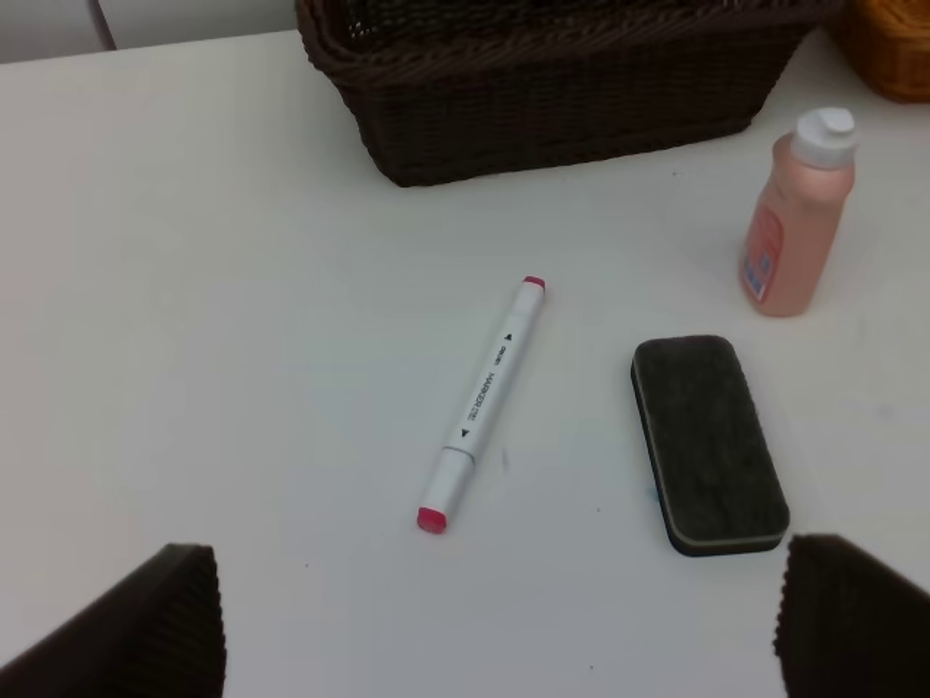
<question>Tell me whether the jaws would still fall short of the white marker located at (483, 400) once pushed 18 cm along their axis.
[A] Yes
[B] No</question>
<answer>[A] Yes</answer>
